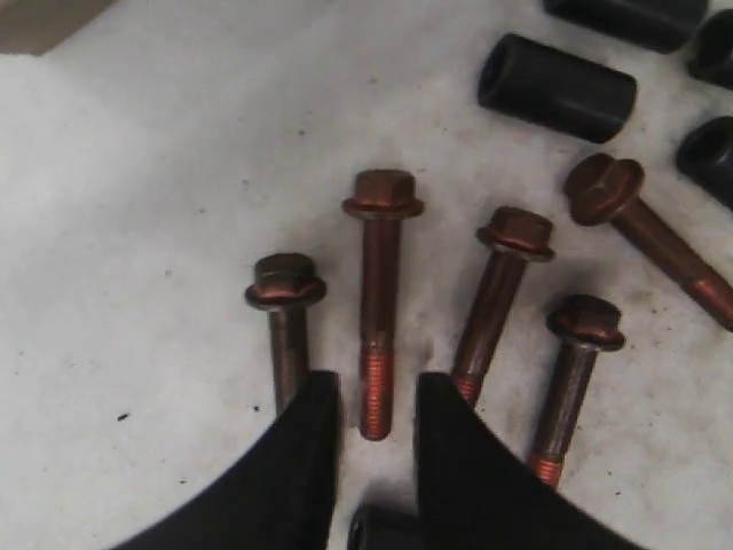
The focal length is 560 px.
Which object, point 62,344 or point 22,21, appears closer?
point 22,21

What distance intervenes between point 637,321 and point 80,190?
15.8 centimetres

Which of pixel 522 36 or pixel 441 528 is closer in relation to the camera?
pixel 441 528

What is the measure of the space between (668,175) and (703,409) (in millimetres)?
79

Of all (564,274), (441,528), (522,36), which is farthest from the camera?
(564,274)

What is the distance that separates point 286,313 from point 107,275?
48 millimetres

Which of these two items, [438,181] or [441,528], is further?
[438,181]

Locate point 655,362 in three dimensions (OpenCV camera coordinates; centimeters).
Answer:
(8.9, 3.5, 17.5)

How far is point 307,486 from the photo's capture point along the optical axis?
7.5cm

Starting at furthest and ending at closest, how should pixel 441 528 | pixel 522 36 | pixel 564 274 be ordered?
pixel 564 274 → pixel 522 36 → pixel 441 528

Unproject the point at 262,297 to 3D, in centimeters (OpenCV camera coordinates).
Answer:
(-2.6, 1.2, 13.9)

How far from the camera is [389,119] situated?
0.146 meters

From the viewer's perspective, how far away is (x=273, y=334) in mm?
146

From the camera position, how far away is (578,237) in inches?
6.33

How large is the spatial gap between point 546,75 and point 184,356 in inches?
4.62

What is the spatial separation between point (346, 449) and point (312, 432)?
3.42 inches

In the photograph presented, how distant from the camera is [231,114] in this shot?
0.460 feet

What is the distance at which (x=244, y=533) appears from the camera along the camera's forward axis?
63 mm

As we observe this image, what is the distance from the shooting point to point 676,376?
0.583 feet

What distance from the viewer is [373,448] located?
17.0 cm

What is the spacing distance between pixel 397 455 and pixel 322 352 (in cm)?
4.2

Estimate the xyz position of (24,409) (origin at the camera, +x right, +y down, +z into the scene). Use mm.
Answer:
(-92, 43, 153)

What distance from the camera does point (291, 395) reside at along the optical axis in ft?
0.493
